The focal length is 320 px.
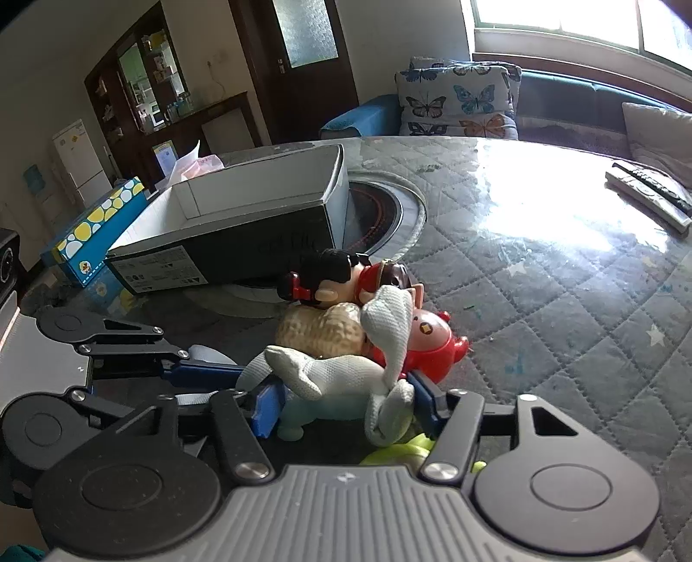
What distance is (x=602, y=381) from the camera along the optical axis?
0.161 meters

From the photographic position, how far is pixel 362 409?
5.51 inches

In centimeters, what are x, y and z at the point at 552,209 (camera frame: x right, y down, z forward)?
(24.1, -10.6, 30.9)

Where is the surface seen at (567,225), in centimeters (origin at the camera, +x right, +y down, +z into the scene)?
(24.1, -8.2, 28.3)

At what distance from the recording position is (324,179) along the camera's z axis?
42.7cm

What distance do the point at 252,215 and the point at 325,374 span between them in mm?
183

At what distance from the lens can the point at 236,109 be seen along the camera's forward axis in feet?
7.419

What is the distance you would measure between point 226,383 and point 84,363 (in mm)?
92

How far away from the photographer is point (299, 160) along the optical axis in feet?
1.346

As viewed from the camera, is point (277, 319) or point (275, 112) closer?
point (277, 319)

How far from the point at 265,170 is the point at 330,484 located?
1.450 feet

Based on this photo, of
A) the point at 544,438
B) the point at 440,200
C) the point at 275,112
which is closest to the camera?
the point at 544,438

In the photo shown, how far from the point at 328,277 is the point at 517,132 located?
1.530m

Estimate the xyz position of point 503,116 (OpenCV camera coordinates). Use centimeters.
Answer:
(75.1, -88.0, 122.2)

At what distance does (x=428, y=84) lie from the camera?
1315 mm

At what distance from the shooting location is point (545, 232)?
282mm

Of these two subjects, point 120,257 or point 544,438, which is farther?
point 120,257

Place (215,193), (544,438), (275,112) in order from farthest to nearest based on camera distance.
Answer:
(275,112), (215,193), (544,438)

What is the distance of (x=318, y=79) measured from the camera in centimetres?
201.5

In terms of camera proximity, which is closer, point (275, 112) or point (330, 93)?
point (330, 93)

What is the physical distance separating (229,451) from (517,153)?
0.561 metres

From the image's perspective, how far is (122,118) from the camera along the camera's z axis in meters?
3.001

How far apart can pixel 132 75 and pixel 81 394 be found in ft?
15.694
